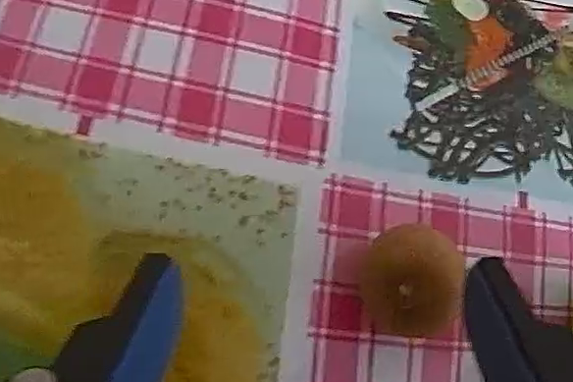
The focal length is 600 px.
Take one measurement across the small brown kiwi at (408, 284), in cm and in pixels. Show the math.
Real size: about 2.6 cm
Edges: (408, 224), (408, 338)
Apparent size = 338 - 224 = 114 px
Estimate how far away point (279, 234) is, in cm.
14.1
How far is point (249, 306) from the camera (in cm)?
13.2
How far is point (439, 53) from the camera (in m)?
0.178
